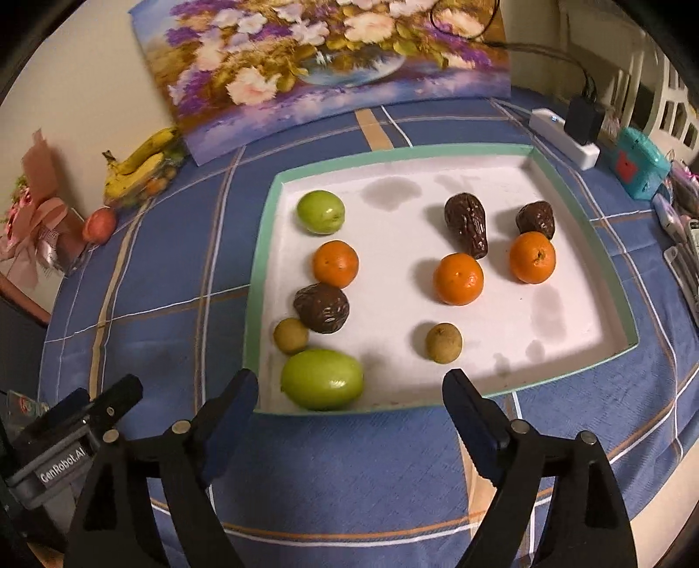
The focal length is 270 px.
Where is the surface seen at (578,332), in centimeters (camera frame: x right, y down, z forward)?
(17.8, 2.5, 15.0)

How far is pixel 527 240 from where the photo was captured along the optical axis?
0.16m

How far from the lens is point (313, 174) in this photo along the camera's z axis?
0.25 m

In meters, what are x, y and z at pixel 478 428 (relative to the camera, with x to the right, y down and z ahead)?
(0.041, 0.041, 0.071)

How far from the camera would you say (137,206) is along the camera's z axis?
39.7cm

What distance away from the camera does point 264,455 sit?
0.16 meters

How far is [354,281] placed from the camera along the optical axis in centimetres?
20.8

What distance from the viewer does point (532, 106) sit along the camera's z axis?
0.30 meters

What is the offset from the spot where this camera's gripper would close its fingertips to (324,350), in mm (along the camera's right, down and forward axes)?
(-15, -6, 30)

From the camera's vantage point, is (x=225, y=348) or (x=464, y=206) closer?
(x=464, y=206)

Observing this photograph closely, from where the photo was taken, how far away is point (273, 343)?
0.20m

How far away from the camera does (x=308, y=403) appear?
0.15 meters

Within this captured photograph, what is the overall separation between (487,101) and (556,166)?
196 mm

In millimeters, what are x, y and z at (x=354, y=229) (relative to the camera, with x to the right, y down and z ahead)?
(5, -63, 231)

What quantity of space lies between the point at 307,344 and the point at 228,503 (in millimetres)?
146

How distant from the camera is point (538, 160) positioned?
0.672 ft

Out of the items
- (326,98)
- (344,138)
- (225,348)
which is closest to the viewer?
(225,348)

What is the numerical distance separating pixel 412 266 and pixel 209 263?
20.6 centimetres

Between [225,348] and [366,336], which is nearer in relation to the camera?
[366,336]

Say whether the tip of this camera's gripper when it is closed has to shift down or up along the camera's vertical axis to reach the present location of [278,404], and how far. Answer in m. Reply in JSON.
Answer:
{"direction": "down", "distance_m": 0.036}

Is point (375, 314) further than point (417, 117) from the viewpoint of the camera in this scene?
No

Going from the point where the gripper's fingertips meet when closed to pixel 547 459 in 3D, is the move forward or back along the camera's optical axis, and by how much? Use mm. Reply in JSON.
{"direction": "back", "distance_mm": 77}

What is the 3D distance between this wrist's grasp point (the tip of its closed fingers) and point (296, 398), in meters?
0.04

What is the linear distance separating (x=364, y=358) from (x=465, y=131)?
1.027 feet

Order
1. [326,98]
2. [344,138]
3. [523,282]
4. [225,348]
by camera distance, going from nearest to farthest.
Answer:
[523,282], [225,348], [344,138], [326,98]

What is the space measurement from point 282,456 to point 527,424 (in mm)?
157

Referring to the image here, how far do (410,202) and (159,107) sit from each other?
0.52 metres
